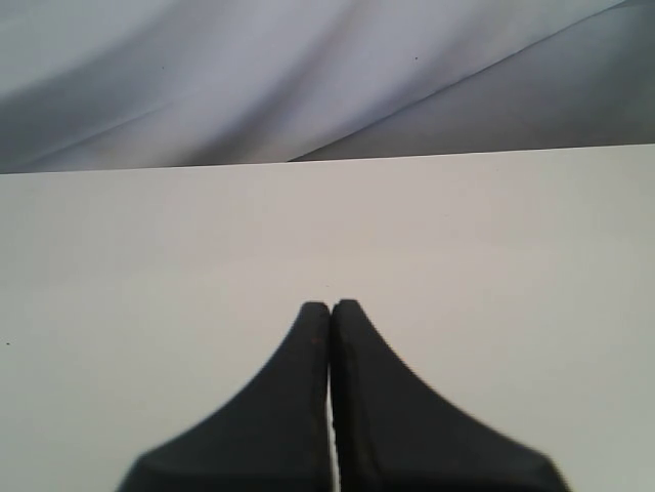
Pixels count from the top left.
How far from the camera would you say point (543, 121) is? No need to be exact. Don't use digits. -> nine hundred forty-eight millimetres
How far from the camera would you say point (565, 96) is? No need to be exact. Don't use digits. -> nine hundred twenty-eight millimetres
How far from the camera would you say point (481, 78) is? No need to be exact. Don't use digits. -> nine hundred four millimetres
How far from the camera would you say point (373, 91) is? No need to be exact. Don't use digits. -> nine hundred six millimetres
